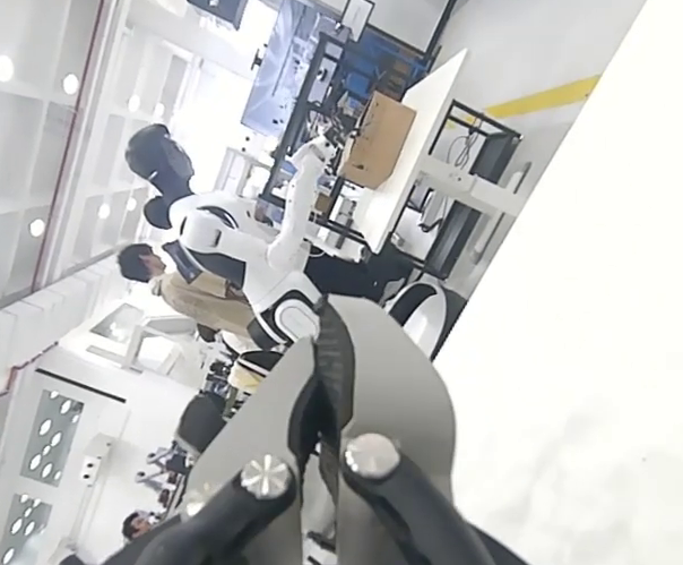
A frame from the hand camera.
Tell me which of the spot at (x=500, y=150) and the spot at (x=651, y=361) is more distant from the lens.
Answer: spot at (x=500, y=150)
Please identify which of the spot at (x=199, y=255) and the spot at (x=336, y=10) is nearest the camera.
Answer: spot at (x=199, y=255)
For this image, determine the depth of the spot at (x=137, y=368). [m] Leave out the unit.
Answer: 5.52
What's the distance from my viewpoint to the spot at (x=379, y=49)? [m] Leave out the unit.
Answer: 5.21
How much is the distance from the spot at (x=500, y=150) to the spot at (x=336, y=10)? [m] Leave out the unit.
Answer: 3.50
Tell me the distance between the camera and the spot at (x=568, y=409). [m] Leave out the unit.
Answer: 0.37
